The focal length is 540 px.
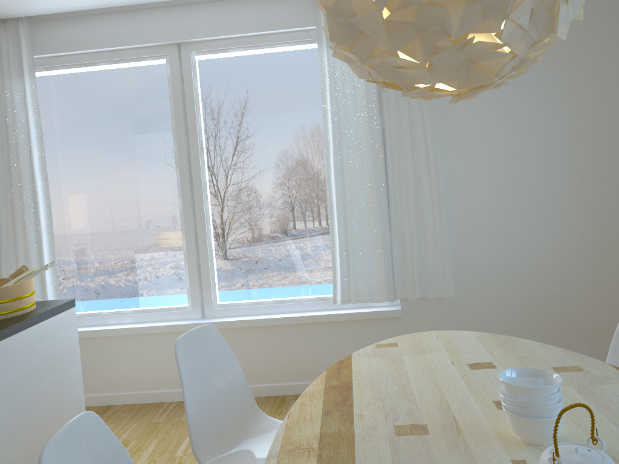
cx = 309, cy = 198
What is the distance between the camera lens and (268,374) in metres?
3.66

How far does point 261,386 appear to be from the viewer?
12.0ft

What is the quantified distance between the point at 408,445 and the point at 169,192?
2769mm

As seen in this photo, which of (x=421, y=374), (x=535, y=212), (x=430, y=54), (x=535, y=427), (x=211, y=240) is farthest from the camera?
(x=211, y=240)

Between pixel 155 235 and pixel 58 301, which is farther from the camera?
pixel 155 235

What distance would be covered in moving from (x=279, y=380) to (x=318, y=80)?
2.08m

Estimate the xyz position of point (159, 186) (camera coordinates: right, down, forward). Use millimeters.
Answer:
(-1057, -84, 3764)

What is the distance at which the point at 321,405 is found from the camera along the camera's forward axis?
5.49 ft

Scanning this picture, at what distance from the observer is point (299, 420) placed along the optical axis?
1576 mm

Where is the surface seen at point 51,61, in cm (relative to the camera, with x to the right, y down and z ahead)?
(-181, -96, 375)

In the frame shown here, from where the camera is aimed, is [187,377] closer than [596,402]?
No

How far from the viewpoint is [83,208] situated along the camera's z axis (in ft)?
12.5

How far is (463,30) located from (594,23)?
296cm

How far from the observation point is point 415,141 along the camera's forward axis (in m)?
3.48

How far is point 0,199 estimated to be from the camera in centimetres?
363

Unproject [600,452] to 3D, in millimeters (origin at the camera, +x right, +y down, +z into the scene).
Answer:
(583, 510, 1071)

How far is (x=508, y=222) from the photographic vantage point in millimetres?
3517

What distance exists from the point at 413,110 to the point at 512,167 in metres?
0.75

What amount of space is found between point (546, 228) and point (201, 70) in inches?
101

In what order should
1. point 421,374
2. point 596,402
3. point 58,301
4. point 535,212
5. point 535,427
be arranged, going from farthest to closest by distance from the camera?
point 535,212, point 58,301, point 421,374, point 596,402, point 535,427

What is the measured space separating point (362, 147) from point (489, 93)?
91 centimetres

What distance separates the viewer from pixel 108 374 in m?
3.74

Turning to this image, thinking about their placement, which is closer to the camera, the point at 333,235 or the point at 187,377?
the point at 187,377
